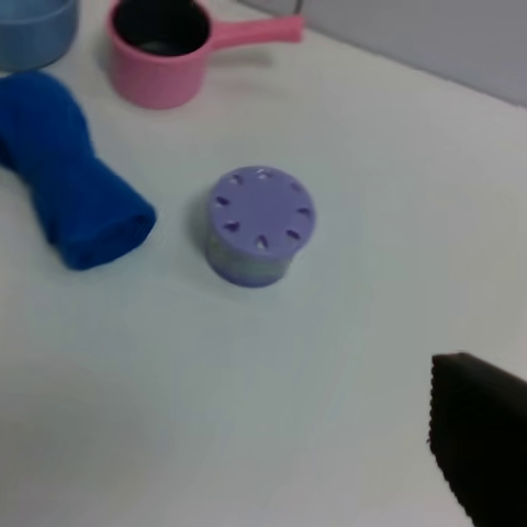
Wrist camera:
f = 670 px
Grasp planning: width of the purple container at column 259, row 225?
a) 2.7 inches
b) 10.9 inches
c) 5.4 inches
a
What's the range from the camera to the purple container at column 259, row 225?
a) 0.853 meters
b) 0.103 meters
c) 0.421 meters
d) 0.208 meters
c
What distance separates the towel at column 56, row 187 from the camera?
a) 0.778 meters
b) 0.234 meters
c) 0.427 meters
c
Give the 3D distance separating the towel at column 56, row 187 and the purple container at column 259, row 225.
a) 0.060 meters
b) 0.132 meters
b
